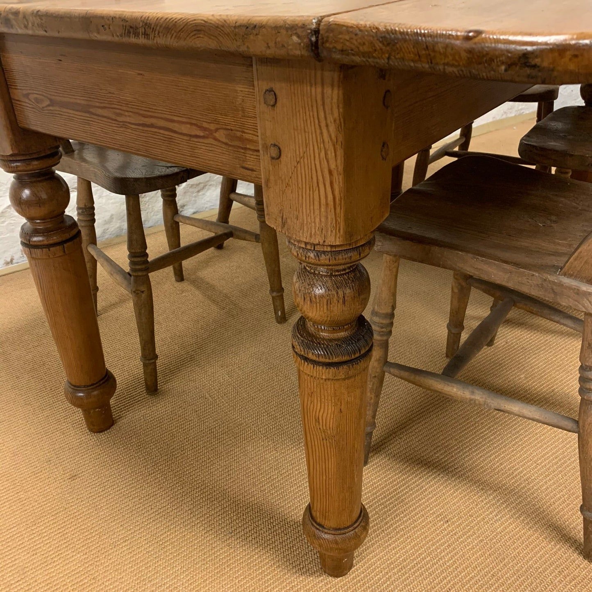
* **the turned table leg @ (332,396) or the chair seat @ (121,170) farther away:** chair seat
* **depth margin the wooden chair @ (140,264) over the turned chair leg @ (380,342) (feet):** 0.8
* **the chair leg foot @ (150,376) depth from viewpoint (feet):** 6.2
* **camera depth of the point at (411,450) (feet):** 5.7
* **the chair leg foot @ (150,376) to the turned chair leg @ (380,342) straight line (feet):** 1.8
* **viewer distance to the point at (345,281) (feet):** 4.0
